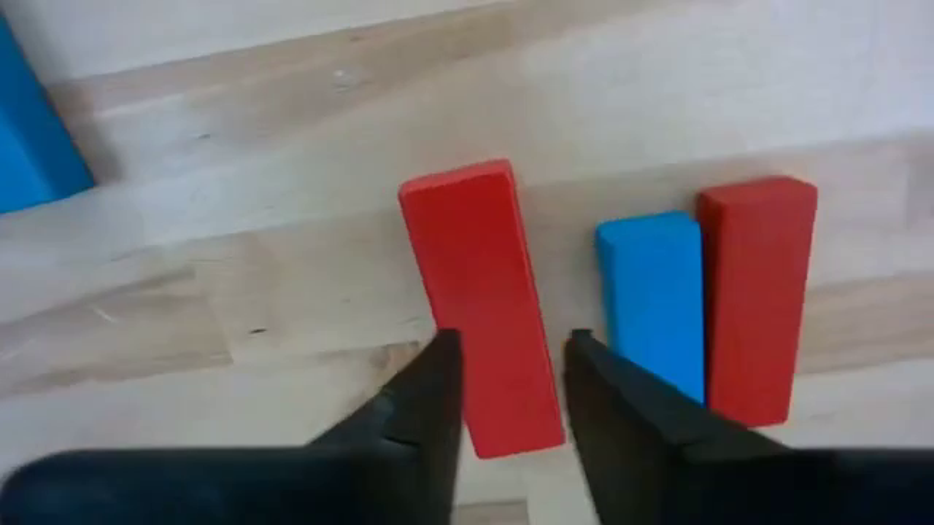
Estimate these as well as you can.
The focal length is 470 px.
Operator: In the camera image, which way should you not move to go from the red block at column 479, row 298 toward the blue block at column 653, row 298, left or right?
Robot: left
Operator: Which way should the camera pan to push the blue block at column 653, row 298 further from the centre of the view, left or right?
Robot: left
